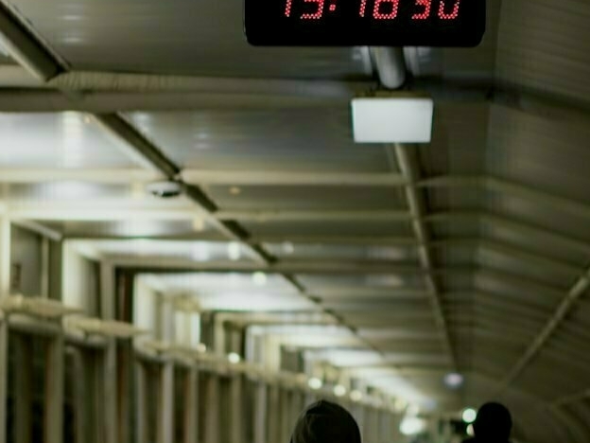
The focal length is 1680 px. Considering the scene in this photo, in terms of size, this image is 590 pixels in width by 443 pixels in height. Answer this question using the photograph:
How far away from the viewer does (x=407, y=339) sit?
3665 centimetres

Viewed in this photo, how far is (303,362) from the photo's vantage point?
44425 mm

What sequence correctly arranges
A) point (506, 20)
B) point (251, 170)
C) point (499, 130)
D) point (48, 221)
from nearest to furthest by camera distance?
1. point (506, 20)
2. point (499, 130)
3. point (251, 170)
4. point (48, 221)

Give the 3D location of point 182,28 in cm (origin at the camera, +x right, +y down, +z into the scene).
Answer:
(-68, -117, 1027)

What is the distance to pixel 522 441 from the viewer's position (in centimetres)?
7708

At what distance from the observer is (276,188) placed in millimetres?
16866

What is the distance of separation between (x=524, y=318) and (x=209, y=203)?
399 inches

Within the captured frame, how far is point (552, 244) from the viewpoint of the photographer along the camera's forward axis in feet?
58.5

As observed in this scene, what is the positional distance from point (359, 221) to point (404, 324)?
46.1 feet

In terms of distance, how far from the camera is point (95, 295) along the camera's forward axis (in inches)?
915

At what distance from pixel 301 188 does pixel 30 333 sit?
4455 mm

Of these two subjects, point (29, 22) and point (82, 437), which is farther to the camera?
point (82, 437)

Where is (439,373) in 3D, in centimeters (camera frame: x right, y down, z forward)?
(424, 447, 4943)

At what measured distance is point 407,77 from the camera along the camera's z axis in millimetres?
11322

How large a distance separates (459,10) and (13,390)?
14.8 meters

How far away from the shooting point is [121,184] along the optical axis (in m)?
16.4

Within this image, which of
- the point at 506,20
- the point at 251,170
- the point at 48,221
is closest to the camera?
the point at 506,20

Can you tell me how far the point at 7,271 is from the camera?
60.5 feet

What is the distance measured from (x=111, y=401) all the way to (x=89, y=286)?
5.24ft

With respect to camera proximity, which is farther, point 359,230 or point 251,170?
point 359,230

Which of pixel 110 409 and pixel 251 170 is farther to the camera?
pixel 110 409

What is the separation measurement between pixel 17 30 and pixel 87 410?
514 inches

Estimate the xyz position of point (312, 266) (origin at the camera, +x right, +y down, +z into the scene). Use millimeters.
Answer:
(240, 617, 23141)
